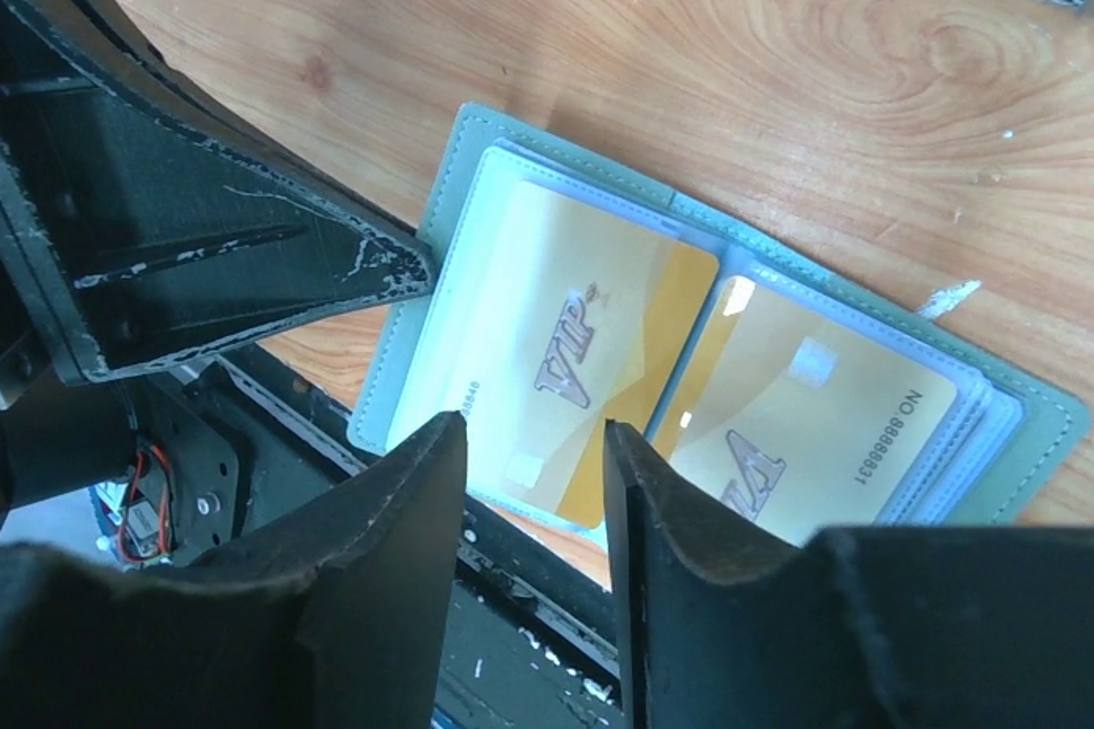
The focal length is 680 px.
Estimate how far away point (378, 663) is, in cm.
8.1
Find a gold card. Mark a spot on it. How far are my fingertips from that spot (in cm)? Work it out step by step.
Where the fingertips would meet: pixel (531, 430), depth ≈ 14.9 cm
Gold card: pixel (803, 413), depth ≈ 15.5 cm
Forward = object depth - fingertip depth = 15.5 - 14.9 = 0.6 cm
Right of the fingertips ≈ 6.2 cm
Down from the fingertips ≈ -0.3 cm
Total distance = √(forward² + right² + down²) = √(0.6² + 6.2² + (-0.3)²) = 6.2 cm
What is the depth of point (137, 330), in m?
0.159
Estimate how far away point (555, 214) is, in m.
0.166
